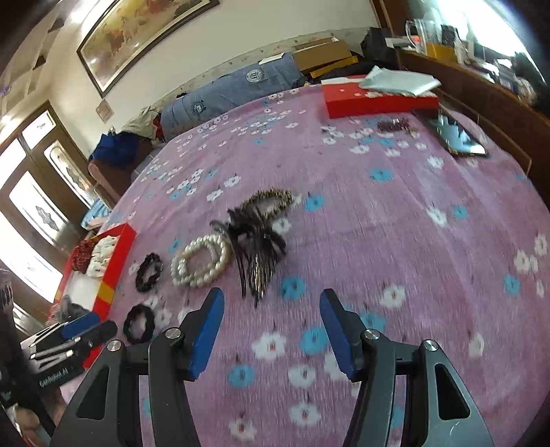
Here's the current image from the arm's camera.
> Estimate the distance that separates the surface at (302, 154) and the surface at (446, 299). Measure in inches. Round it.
roughly 10 inches
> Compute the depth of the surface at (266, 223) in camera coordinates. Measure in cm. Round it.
roughly 23 centimetres
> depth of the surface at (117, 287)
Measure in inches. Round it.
roughly 10 inches
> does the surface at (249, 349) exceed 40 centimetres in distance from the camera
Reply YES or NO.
NO
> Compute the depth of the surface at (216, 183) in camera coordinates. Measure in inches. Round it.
roughly 13 inches
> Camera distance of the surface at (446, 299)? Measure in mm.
roughly 112 millimetres
